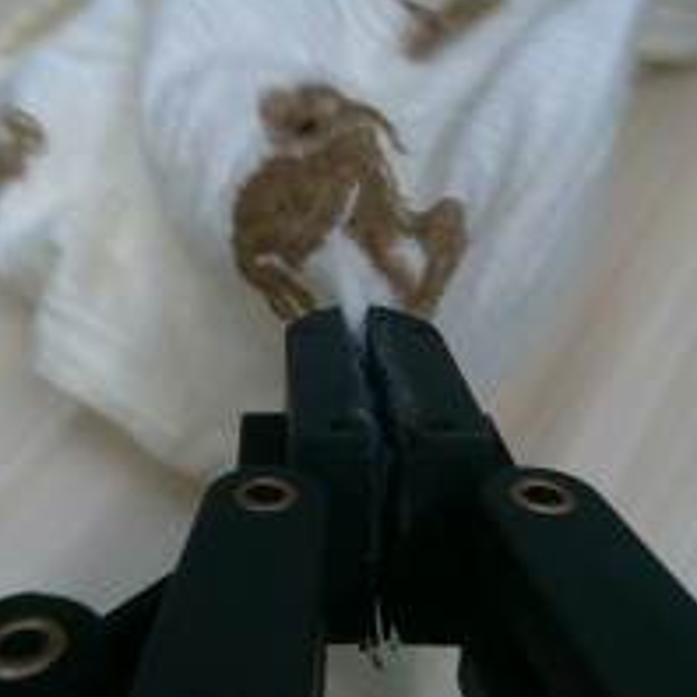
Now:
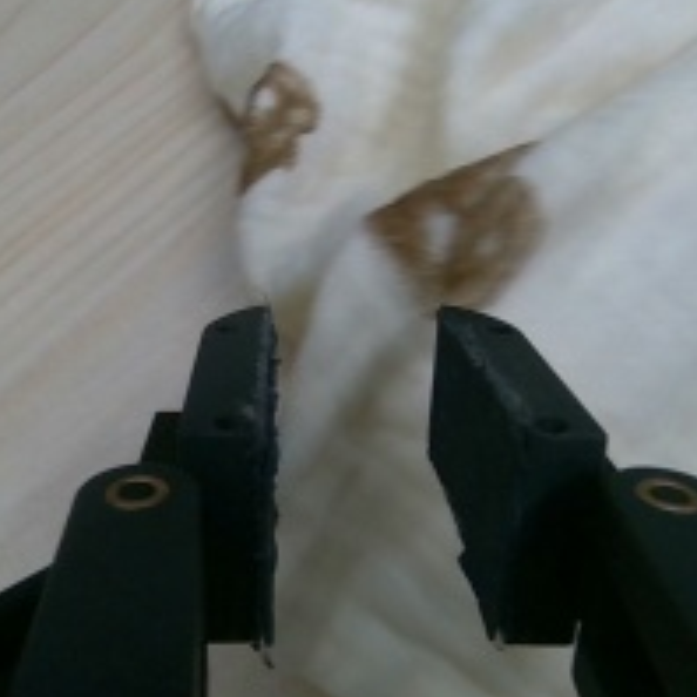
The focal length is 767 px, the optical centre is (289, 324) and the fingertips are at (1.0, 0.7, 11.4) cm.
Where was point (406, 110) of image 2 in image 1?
[123, 133]
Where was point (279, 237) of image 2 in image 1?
[18, 228]
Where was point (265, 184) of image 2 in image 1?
[6, 194]
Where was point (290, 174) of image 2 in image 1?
[26, 185]
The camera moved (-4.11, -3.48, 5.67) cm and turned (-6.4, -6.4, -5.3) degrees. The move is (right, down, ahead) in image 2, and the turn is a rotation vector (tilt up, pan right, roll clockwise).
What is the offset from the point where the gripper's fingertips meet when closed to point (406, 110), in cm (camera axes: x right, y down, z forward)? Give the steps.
Same point in image 1: (123, 133)
Lens distortion: small
Without the rotation = (123, 133) rotated by (6.4, 6.4, 5.3) degrees = (229, 32)
Parallax in x = 229 - 406 = -177 px
Pixels from centre = 229 - 289 = -60 px
Depth = (focal length * move right - pixels from centre * move ahead) / parallax = (767 * (-4.11) - (-60) * 5.67) / (-177) = (-3152.37 - (-340.2)) / (-177) = -2812.17 / (-177) = 15.9 cm
Right of the camera = (x - centre x) * depth / focal length = (406 - 289) * 15.9 / 767 = 2.4 cm
Down from the camera = (y - centre y) * depth / focal length = (110 - 324) * 15.9 / 767 = -4.4 cm
From the fingertips = (right, down, depth) - fingertips = (2.4, -4.4, 15.9) - (1.0, 0.7, 11.4) = (1.4, -5.1, 4.5) cm
Would the fingertips close on that exact spot? no
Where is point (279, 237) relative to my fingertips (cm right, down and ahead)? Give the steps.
Same point in image 1: (18, 228)
Lens distortion: small
Without the rotation = (18, 228) rotated by (6.4, 6.4, 5.3) degrees = (120, 123)
Parallax in x = 120 - 279 = -159 px
Pixels from centre = 120 - 289 = -169 px
Depth = (focal length * move right - pixels from centre * move ahead) / parallax = (767 * (-4.11) - (-169) * 5.67) / (-159) = (-3152.37 - (-958.23)) / (-159) = -2194.14 / (-159) = 13.8 cm
Right of the camera = (x - centre x) * depth / focal length = (279 - 289) * 13.8 / 767 = -0.2 cm
Down from the camera = (y - centre y) * depth / focal length = (237 - 324) * 13.8 / 767 = -1.6 cm
From the fingertips = (right, down, depth) - fingertips = (-0.2, -1.6, 13.8) - (1.0, 0.7, 11.4) = (-1.2, -2.3, 2.4) cm
Would the fingertips close on that exact spot? no
